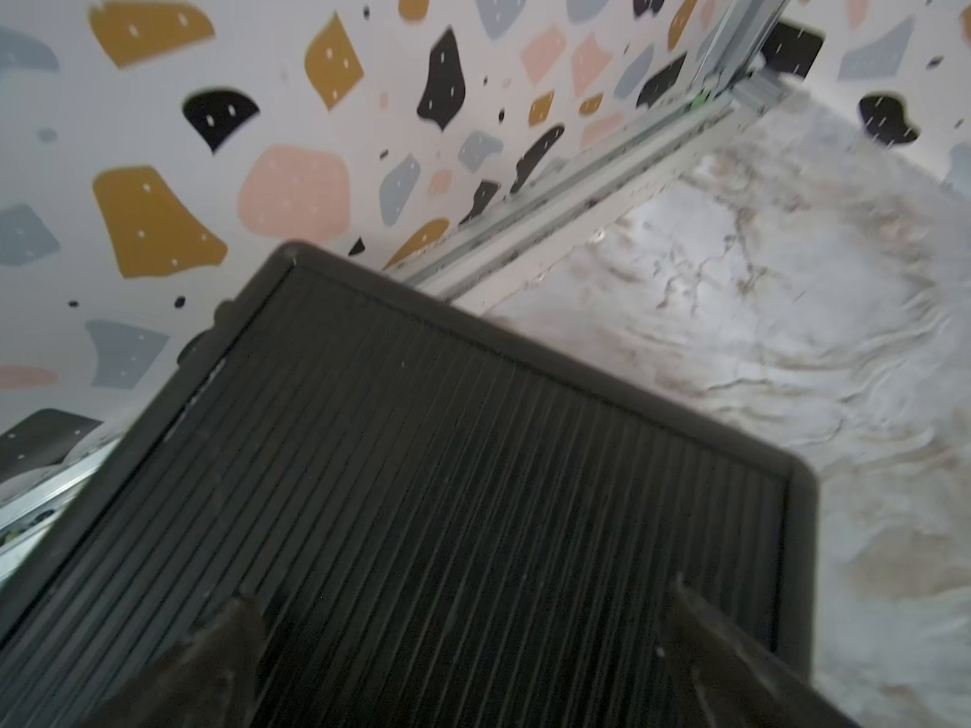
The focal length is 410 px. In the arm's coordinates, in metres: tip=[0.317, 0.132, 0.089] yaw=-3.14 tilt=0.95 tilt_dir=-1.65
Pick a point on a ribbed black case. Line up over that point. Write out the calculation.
Ribbed black case: at (454, 504)
Where the gripper would land: (455, 609)
Offset right in the picture ~ -0.001 m
Offset up in the picture ~ 0.025 m
Picture right, in the arm's axes = (cos(yaw), sin(yaw)) = (cos(-3.14), sin(-3.14)) = (-1.000, -0.002)
Picture up, in the arm's axes = (-sin(yaw), cos(yaw)) = (0.002, -1.000)
Move = offset right * picture right + offset up * picture up = -0.001 * (-1.000, -0.002) + 0.025 * (0.002, -1.000) = (0.001, -0.025) m
Goal = tip + move = (0.317, 0.132) + (0.001, -0.025) = (0.318, 0.107) m
Distance to move = sqrt(0.001**2 + (-0.025)**2) = 0.025 m
Already lined up (within 0.02 m)? 0.025 >= 0.02, so no
